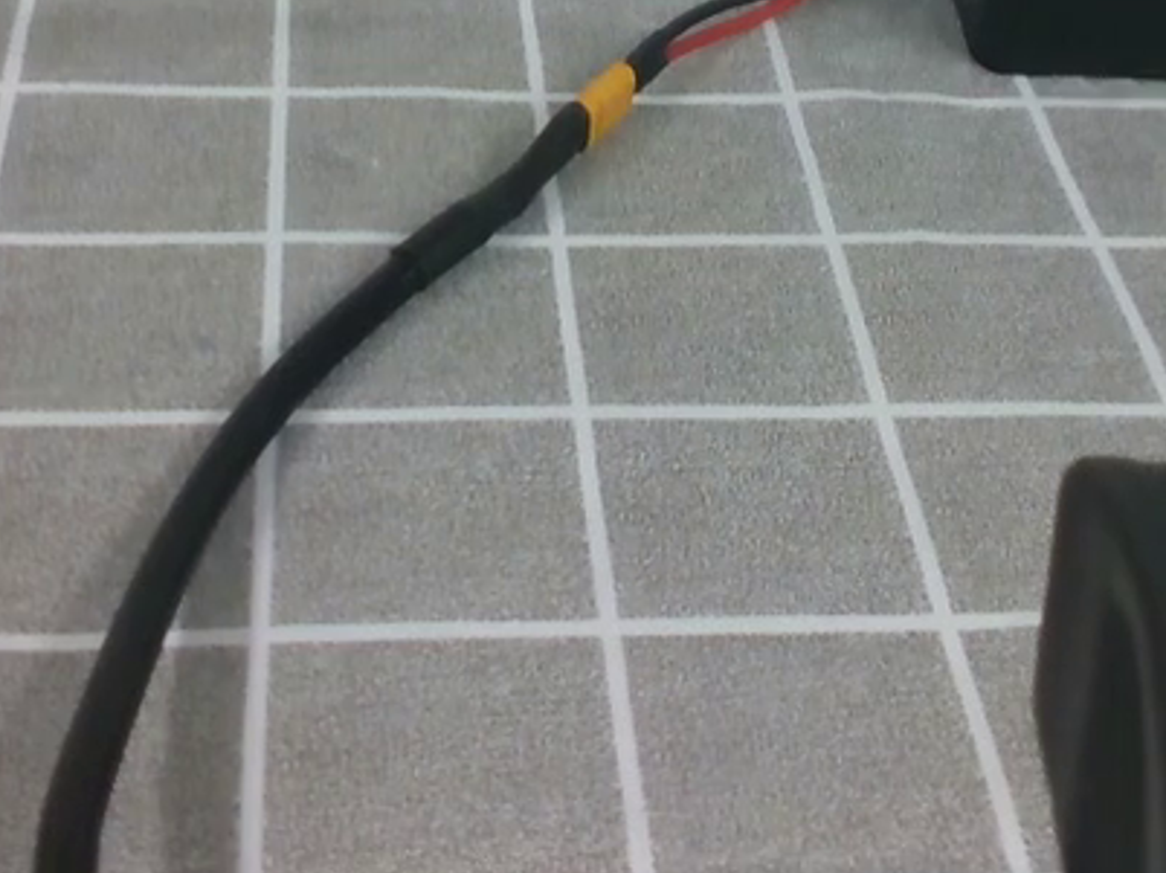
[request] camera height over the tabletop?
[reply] The camera is at 20.7 cm.
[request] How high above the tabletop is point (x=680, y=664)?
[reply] It's 0.0 cm up.
